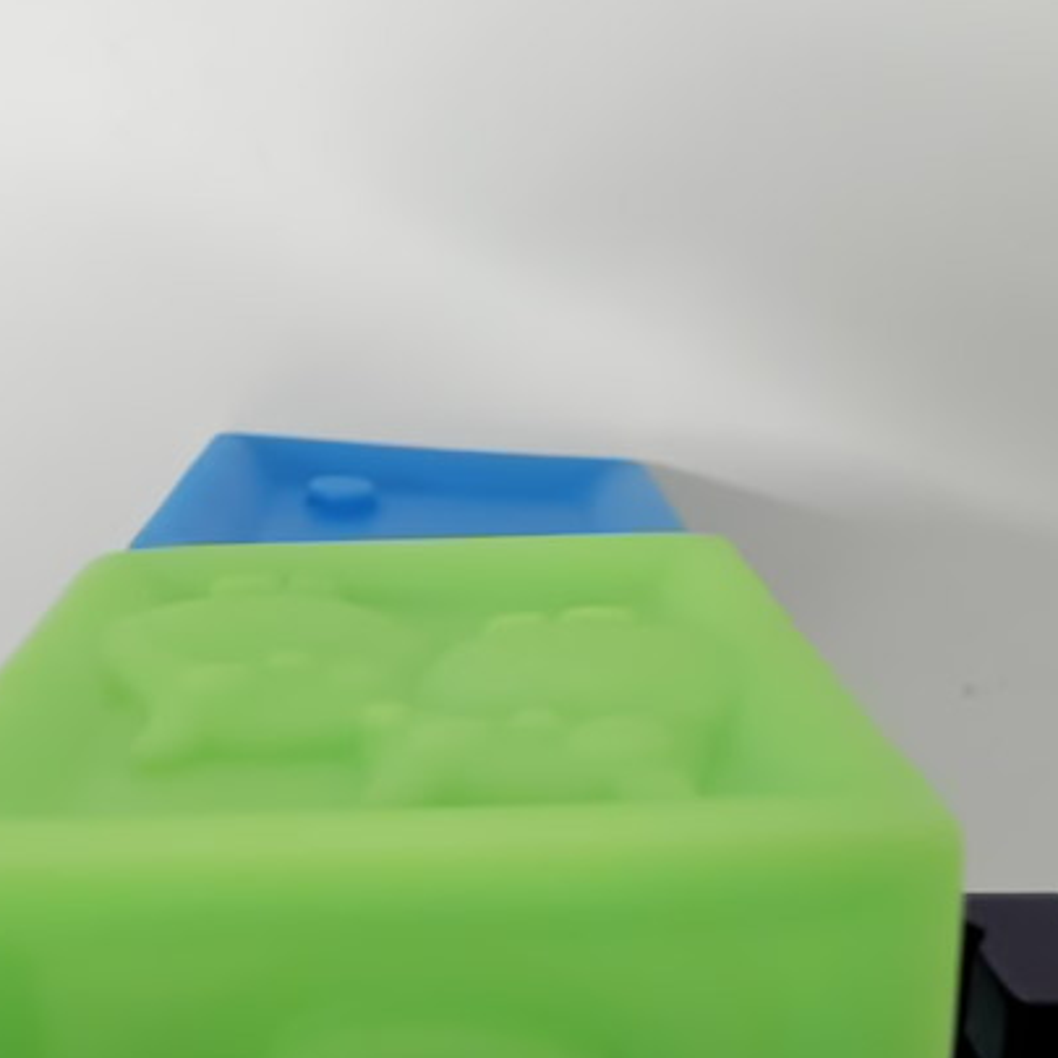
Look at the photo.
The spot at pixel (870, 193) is 0 in above the tabletop.
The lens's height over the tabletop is 6 in.
